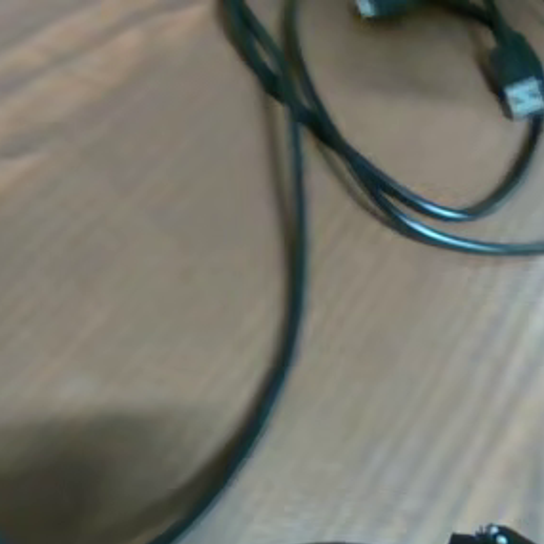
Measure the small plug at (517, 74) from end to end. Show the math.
True size: about 3.4 cm
Endpoints: (502, 41), (536, 114)
Apparent size = sqrt((536 - 502)^2 + (114 - 41)^2) = 81 px
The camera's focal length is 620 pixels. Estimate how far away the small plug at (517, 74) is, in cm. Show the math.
Distance from the camera = focal length * true size / apparent size = 620 * 3.4 / 81 = 26.0 cm
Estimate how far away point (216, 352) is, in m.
0.180
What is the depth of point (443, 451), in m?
0.189
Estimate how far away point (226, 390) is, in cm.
17.7
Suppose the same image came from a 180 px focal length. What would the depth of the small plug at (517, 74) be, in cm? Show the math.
Distance from the camera = focal length * true size / apparent size = 180 * 3.4 / 81 = 7.6 cm
